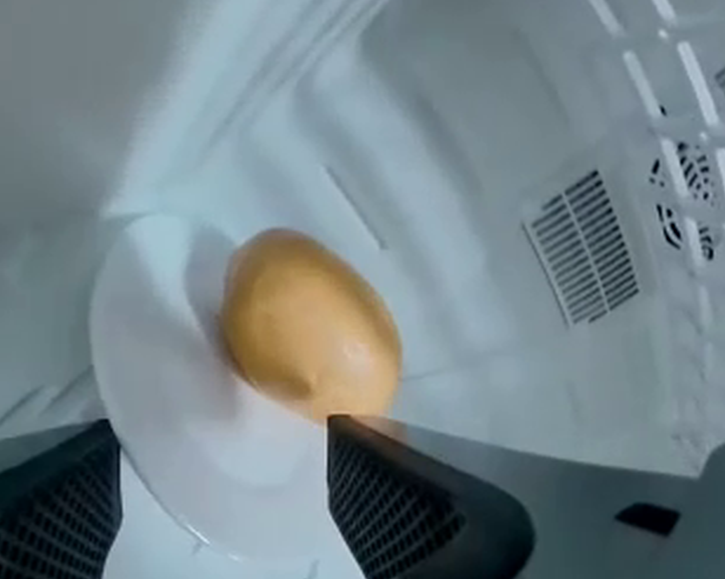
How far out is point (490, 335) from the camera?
0.739ft

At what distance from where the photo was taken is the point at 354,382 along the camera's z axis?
141mm

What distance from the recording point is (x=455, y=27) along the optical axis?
0.15m

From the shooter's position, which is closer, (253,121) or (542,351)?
(253,121)

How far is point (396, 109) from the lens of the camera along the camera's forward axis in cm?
16.9

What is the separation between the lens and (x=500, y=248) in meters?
0.20

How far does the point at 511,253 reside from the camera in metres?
0.20

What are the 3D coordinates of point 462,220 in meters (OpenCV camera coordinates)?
(0.054, -0.035, 0.195)

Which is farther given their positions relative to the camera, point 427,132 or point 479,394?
point 479,394

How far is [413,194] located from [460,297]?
0.216 feet

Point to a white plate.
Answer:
(173, 377)

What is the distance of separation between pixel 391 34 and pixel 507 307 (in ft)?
0.52

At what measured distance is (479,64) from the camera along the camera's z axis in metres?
0.16

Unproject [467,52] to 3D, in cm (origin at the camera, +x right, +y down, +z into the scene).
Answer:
(5.8, -11.1, 16.0)

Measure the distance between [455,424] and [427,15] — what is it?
24.6 cm

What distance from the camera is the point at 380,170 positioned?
0.18m

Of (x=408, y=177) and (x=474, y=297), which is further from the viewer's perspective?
(x=474, y=297)

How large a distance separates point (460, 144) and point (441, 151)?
0.01 m
